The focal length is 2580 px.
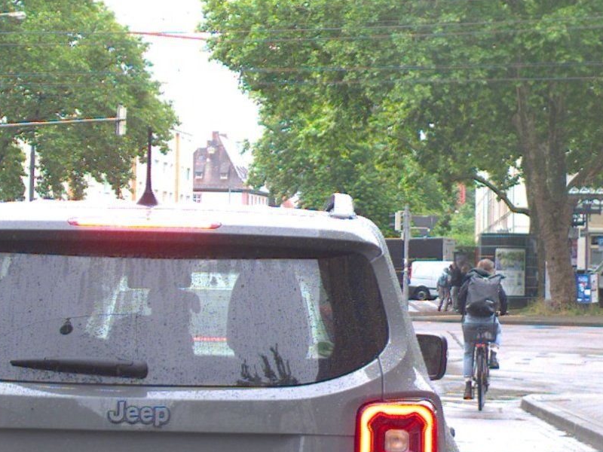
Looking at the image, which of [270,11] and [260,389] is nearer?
[260,389]

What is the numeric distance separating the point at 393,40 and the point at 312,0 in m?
3.55

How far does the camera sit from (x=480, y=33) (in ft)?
243

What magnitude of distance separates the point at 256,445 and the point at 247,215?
1.08m

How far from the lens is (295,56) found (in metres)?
77.2

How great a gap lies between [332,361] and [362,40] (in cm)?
6895

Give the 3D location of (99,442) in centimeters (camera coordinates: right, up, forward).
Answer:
(-49, -52, 623)

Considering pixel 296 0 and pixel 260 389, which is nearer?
pixel 260 389

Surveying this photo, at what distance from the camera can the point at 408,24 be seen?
246ft

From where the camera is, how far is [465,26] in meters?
73.4

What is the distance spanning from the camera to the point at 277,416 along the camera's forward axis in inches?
254

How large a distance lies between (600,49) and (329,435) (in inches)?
2670

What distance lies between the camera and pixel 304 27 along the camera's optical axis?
76.7 meters

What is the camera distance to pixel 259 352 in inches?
254

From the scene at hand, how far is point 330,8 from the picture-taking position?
7896cm

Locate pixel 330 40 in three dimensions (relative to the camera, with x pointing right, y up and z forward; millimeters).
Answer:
(859, 5510, 77321)

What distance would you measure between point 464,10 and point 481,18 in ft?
6.05

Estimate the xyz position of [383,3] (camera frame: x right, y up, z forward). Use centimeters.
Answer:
(236, 639, 7477)

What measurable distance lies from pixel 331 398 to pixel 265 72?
71.0 meters

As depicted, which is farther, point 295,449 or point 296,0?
point 296,0

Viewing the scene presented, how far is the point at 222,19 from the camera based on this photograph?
79520 mm
